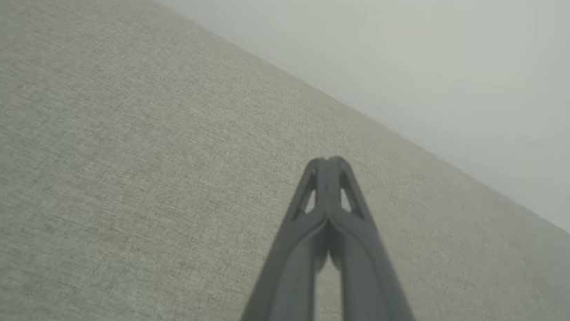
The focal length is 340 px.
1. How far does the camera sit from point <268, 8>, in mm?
I'd estimate 572 mm.
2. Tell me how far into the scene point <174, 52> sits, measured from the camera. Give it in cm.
Somewhere near 34.9 cm.
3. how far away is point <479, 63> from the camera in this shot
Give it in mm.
Point <479, 63> sits about 570 mm away.
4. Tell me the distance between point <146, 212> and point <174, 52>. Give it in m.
Looks like 0.194 m.
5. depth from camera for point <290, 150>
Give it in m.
Somewhere near 0.314 m.
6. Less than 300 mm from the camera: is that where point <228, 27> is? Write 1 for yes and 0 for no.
0
